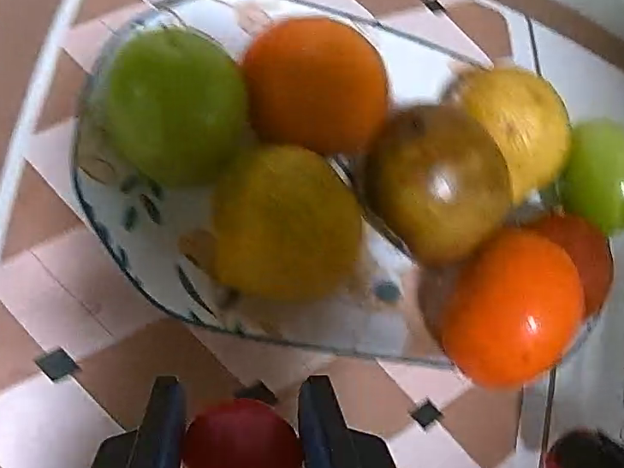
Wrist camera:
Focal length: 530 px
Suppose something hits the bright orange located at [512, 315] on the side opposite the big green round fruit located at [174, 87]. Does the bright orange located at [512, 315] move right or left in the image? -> left
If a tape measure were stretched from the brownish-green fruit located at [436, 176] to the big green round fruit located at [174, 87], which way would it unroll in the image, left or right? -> left
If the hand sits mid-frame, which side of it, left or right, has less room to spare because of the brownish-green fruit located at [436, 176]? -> right
